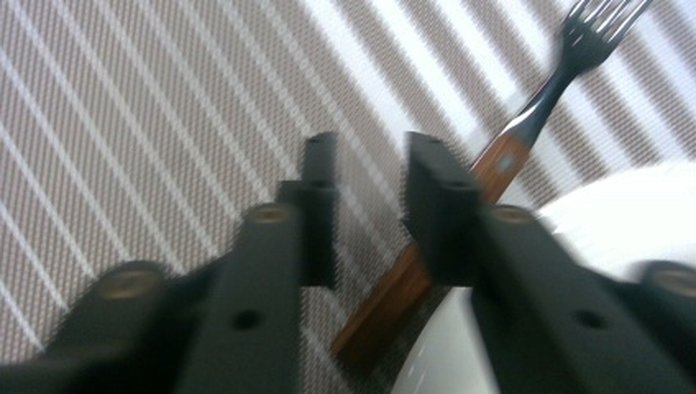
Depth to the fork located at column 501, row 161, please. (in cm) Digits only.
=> 13.4
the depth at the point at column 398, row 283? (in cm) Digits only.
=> 12.5
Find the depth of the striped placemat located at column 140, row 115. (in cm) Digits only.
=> 12.7
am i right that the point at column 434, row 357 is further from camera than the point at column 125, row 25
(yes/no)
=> no
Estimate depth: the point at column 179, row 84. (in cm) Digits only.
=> 12.9
